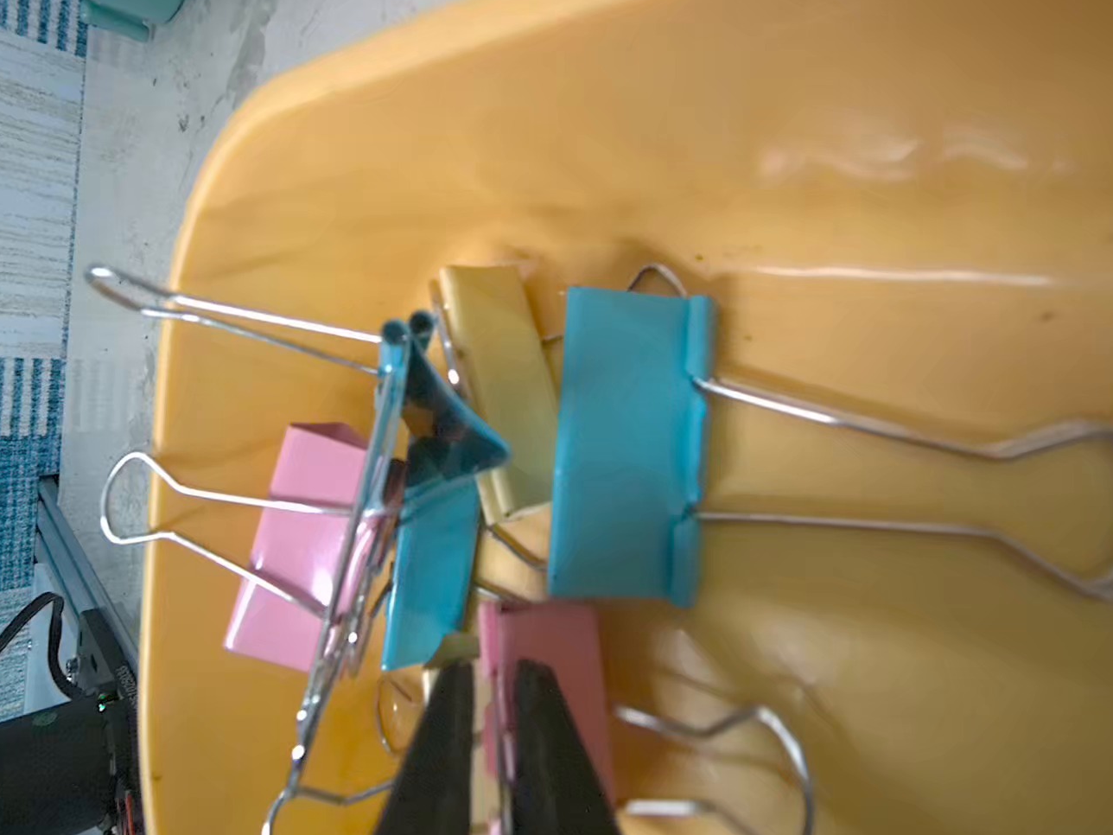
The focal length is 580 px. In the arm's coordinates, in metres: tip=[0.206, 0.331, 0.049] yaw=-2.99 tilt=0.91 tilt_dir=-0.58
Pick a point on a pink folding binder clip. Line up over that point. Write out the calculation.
Pink folding binder clip: pixel (545, 640)
Where the gripper would land: (569, 668)
Gap right in the picture: about 0.001 m
Gap up in the picture: about 0.007 m
Picture right, in the arm's axes = (cos(yaw), sin(yaw)) = (cos(-2.99), sin(-2.99)) = (-0.989, -0.151)
Picture up, in the arm's axes = (-sin(yaw), cos(yaw)) = (0.151, -0.989)
Move = gap right * picture right + gap up * picture up = 0.001 * (-0.989, -0.151) + 0.007 * (0.151, -0.989) = (0.000, -0.007) m
Target = tip + move = (0.206, 0.331) + (0.000, -0.007) = (0.206, 0.324) m
Distance to move = sqrt(0.000^2 + (-0.007)^2) = 0.007 m
Lined up already (within 0.02 m)? 0.007 < 0.02, so yes
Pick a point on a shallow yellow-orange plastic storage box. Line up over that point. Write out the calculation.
Shallow yellow-orange plastic storage box: pixel (837, 83)
Where the gripper would land: (569, 668)
Gap right in the picture: about 0.056 m
Gap up in the picture: about 0.072 m
Picture right, in the arm's axes = (cos(yaw), sin(yaw)) = (cos(-2.99), sin(-2.99)) = (-0.989, -0.151)
Picture up, in the arm's axes = (-sin(yaw), cos(yaw)) = (0.151, -0.989)
Move = gap right * picture right + gap up * picture up = 0.056 * (-0.989, -0.151) + 0.072 * (0.151, -0.989) = (-0.045, -0.080) m
Target = tip + move = (0.206, 0.331) + (-0.045, -0.080) = (0.161, 0.251) m
Distance to move = sqrt((-0.045)^2 + (-0.080)^2) = 0.092 m
Lined up already (within 0.02 m)? 0.092 >= 0.02, so no
